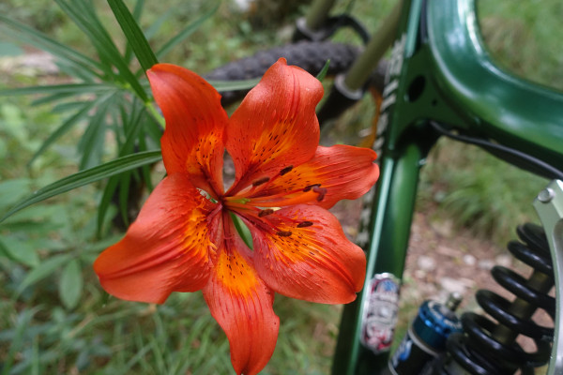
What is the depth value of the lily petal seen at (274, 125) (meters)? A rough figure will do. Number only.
0.21
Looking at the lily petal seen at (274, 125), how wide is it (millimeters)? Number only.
33
